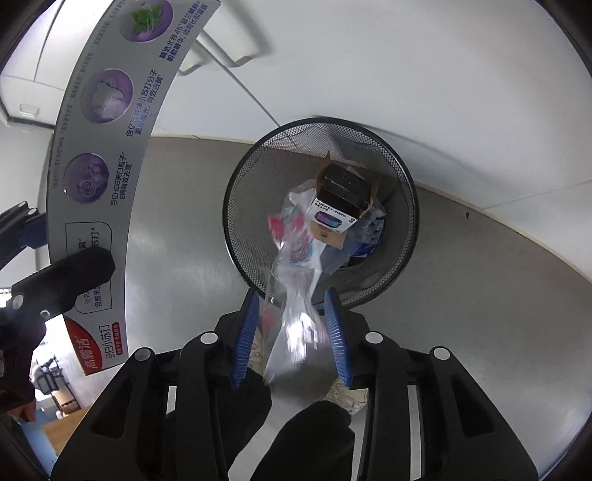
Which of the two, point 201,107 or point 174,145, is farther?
point 174,145

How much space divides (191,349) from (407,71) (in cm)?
24.7

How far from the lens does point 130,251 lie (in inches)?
28.23

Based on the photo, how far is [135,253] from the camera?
0.70 metres

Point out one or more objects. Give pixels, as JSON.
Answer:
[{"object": "black mesh wastebasket", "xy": [402, 185]}, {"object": "clear plastic wrapper", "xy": [292, 281]}, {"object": "opened brown cardboard box", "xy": [339, 202]}]

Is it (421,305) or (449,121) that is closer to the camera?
(449,121)

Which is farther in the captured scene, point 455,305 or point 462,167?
point 455,305

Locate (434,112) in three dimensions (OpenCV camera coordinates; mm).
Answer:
(156, -146, 188)

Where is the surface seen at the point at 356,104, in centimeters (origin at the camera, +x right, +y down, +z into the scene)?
(7.9, -17.6, 24.3)

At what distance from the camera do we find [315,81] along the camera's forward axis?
0.22 meters

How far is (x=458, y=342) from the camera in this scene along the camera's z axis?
41.8 cm

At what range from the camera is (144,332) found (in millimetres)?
712

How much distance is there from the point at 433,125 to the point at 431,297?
0.38m

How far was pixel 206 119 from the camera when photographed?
40.5 centimetres

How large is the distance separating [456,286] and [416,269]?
119 mm

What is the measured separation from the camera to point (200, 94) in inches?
11.44

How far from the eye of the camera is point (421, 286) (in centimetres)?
44.7

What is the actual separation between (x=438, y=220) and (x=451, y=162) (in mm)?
179
